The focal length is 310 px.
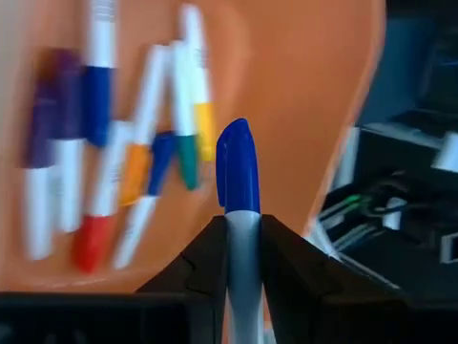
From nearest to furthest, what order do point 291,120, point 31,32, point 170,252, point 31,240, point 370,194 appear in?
1. point 31,32
2. point 31,240
3. point 291,120
4. point 170,252
5. point 370,194

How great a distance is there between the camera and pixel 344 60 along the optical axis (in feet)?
0.519

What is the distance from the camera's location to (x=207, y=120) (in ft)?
0.592

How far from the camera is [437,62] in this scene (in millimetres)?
888

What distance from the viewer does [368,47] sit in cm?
15.1

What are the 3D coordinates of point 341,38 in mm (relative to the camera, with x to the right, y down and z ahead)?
(55, -65, 155)

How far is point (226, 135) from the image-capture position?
117mm

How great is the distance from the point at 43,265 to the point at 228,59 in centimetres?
15.6

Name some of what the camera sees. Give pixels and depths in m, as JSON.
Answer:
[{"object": "blue-capped marker", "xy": [237, 191], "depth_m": 0.102}]

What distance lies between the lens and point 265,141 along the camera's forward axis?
188mm

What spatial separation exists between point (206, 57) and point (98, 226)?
11.1cm

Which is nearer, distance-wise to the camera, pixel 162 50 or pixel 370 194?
pixel 162 50

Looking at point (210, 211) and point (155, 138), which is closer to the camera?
point (155, 138)

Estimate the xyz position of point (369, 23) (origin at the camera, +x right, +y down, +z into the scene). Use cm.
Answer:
(6.4, -6.8, 14.6)

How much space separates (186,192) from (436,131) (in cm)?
91.1

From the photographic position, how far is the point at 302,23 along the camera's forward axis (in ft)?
0.534

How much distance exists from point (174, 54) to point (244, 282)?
0.395ft

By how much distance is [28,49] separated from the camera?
0.124 metres
